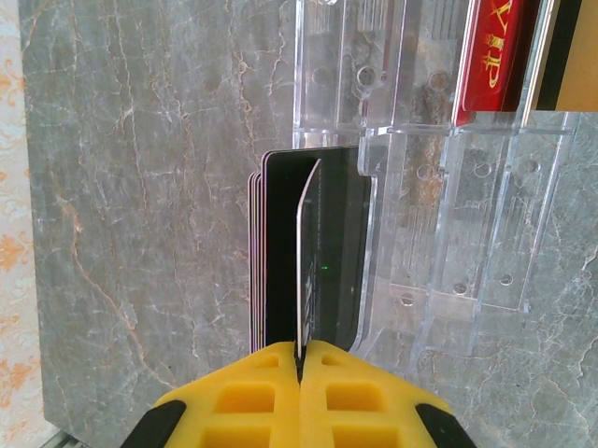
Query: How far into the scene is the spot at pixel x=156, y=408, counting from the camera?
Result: 6.2 cm
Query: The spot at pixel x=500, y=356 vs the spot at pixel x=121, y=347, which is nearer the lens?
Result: the spot at pixel x=500, y=356
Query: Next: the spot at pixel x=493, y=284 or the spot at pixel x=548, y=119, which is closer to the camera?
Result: the spot at pixel x=548, y=119
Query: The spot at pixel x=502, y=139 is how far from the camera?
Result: 18.3 cm
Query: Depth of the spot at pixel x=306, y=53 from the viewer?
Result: 20.4 cm
